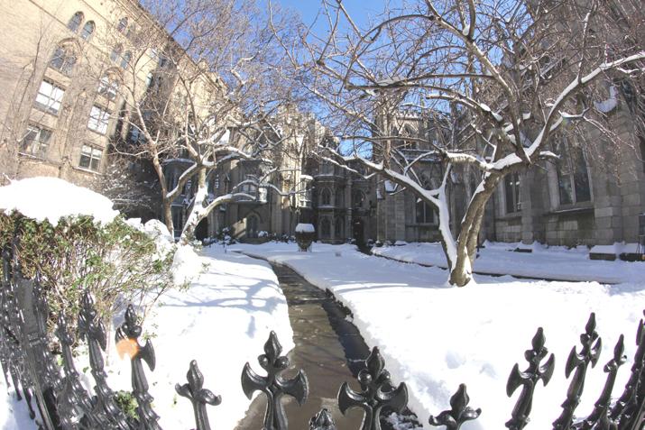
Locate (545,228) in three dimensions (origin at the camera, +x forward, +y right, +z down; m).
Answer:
(15.52, 9.86, 0.60)

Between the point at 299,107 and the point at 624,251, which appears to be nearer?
the point at 624,251

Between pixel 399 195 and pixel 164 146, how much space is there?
51.8ft

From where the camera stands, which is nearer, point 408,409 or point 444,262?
point 408,409

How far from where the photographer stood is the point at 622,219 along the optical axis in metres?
11.1

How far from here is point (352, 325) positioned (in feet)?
22.2

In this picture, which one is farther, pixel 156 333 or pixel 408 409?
pixel 156 333

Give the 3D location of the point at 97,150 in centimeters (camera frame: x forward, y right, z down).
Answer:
(2872, -1840, -532)

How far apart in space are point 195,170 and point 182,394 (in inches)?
525

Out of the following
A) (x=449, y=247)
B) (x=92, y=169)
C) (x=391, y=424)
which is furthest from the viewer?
(x=92, y=169)

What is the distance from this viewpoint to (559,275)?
9.46m

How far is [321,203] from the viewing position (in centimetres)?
4847

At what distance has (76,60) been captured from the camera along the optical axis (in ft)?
48.1

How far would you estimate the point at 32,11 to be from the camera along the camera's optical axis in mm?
21297

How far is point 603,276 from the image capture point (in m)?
8.54

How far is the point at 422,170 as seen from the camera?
23.4 meters

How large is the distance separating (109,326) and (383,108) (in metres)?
7.23

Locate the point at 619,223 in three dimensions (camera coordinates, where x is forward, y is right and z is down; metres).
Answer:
(11.11, 9.40, 0.26)

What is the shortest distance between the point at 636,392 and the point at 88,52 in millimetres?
22342

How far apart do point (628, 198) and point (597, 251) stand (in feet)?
6.03

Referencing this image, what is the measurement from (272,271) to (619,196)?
39.7ft

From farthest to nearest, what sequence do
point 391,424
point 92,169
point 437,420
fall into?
point 92,169 → point 391,424 → point 437,420

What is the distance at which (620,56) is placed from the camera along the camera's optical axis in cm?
712
